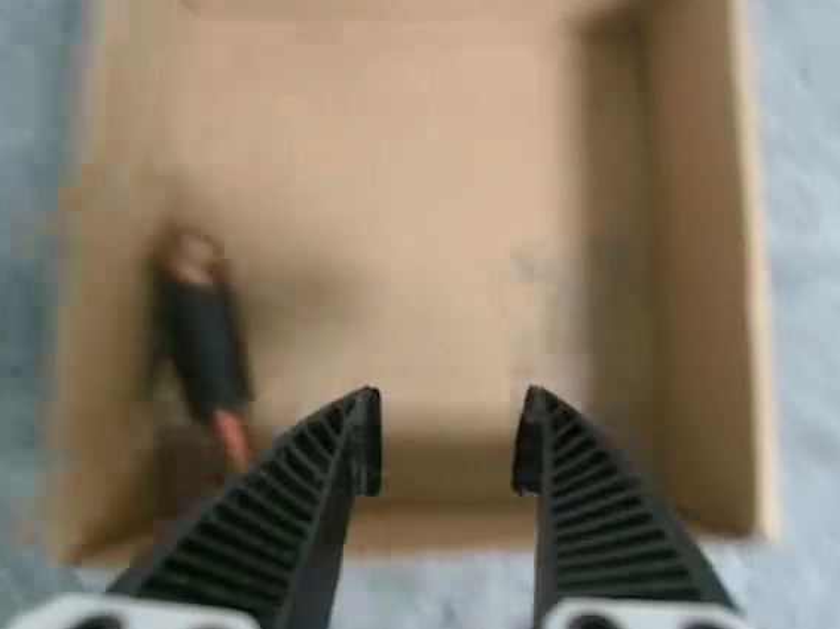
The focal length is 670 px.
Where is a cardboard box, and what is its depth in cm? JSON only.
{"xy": [466, 164], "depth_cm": 20.1}
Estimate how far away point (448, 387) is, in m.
0.189
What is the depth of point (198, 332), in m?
0.173
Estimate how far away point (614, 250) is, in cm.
19.8
